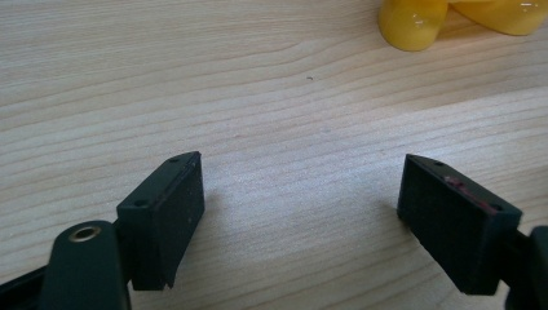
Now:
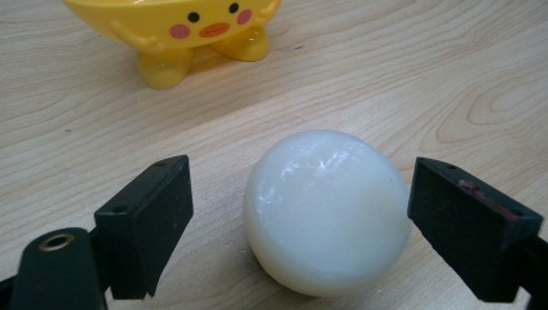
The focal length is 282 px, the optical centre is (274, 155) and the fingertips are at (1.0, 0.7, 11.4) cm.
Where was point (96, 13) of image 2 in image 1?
out of view
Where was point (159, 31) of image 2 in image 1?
out of view
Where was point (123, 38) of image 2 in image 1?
out of view
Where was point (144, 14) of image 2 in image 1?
out of view
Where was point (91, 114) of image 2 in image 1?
[332, 64]
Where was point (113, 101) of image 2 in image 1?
[354, 54]
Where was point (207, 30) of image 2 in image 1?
out of view
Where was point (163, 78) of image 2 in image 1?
[417, 37]
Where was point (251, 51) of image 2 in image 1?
[521, 21]
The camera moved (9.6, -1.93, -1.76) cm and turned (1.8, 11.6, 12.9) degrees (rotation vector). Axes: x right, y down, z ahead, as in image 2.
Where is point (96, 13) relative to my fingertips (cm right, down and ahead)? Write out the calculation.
In image 1: out of view, so can't triangulate
Estimated depth ≈ 12.8 cm
Right of the camera = (x - centre x) * depth / focal length = (96 - 274) * 12.8 / 282 = -8.1 cm
Down from the camera = (y - centre y) * depth / focal length = (13 - 155) * 12.8 / 282 = -6.4 cm
From the fingertips = (right, down, depth) - fingertips = (-8.1, -6.4, 12.8) - (1.0, 0.7, 11.4) = (-9.1, -7.1, 1.4) cm
Between the fingers? no
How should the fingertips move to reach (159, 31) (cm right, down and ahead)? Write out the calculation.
In image 1: out of view, so can't triangulate
Estimated depth ≈ 13.8 cm
Right of the camera = (x - centre x) * depth / focal length = (159 - 274) * 13.8 / 282 = -5.6 cm
Down from the camera = (y - centre y) * depth / focal length = (31 - 155) * 13.8 / 282 = -6.1 cm
From the fingertips = (right, down, depth) - fingertips = (-5.6, -6.1, 13.8) - (1.0, 0.7, 11.4) = (-6.6, -6.8, 2.4) cm
Between the fingers? no
